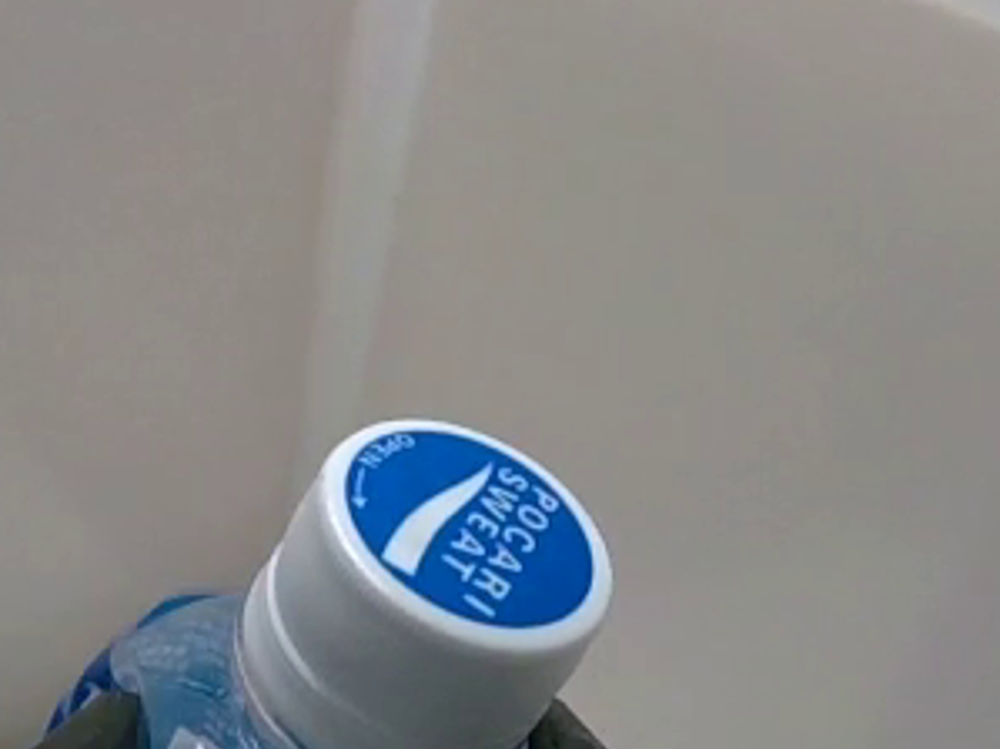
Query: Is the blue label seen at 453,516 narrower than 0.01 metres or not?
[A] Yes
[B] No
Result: [B]
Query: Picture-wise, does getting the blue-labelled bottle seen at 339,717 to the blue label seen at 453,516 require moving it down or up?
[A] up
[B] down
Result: [A]
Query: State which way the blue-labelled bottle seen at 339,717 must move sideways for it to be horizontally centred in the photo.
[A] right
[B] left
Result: [A]
